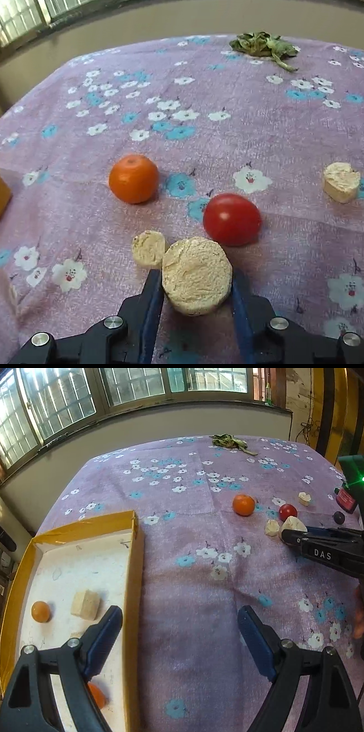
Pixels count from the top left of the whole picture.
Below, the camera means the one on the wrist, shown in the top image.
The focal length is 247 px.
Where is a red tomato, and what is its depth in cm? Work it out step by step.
Position in the image: (232, 219)
Opposite edges: (202, 220), (262, 220)
Size in the image = 262 − 202 = 60 px
Actual size ≈ 3.3 cm
Distance from the camera = focal length × actual size / size in the image = 247 × 3.3 / 60 = 13.6 cm
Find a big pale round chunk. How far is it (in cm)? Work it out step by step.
Position in the image: (197, 281)
Opposite edges: (197, 237), (197, 316)
Size in the image = 316 − 237 = 79 px
Actual size ≈ 3.7 cm
Distance from the camera = focal length × actual size / size in the image = 247 × 3.7 / 79 = 11.6 cm
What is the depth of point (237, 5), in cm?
75.9
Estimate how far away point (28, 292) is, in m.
0.137
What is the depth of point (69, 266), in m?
0.149
